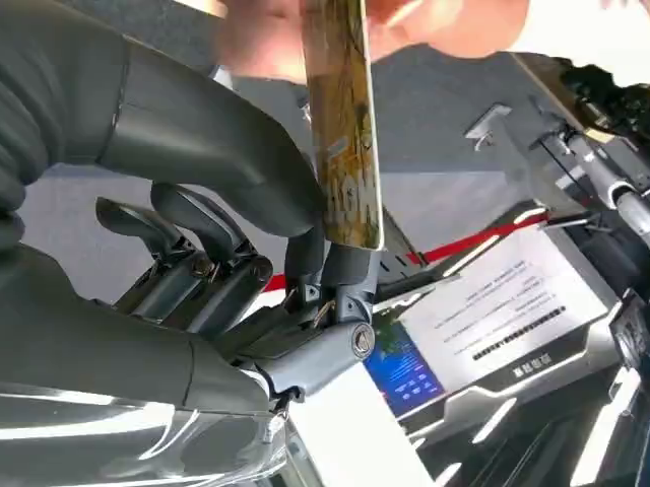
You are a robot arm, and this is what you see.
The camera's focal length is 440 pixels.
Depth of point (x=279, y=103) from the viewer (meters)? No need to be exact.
Point (x=279, y=103) lies at roughly 1.60 meters from the camera.
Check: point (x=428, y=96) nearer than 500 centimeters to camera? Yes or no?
Yes
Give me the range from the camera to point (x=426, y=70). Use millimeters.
Point (x=426, y=70) is at a depth of 2311 millimeters.
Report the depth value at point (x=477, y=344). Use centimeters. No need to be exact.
Point (x=477, y=344) is at a depth of 729 centimeters.
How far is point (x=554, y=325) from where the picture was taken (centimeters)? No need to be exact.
Looking through the camera, point (x=554, y=325) is about 670 centimeters away.
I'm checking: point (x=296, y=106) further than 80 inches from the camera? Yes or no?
No
